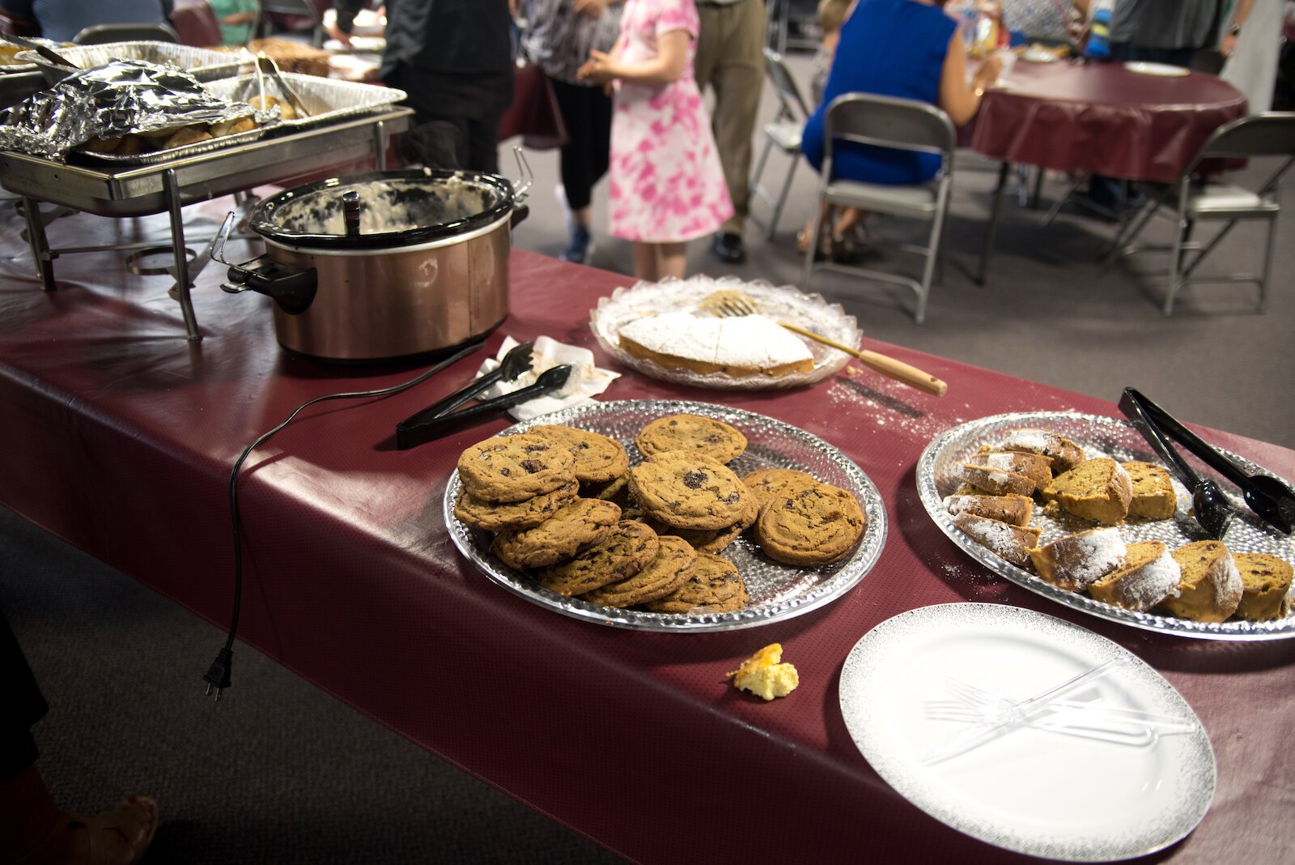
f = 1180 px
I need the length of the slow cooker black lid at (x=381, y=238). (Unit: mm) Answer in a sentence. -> In real life, the slow cooker black lid at (x=381, y=238) is about 297 mm long.
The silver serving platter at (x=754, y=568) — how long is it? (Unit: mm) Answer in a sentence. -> Lengthwise, the silver serving platter at (x=754, y=568) comes in at around 393 mm.
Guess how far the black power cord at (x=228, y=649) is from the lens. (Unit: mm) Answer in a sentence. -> Measured from the camera, the black power cord at (x=228, y=649) is 1184 mm away.
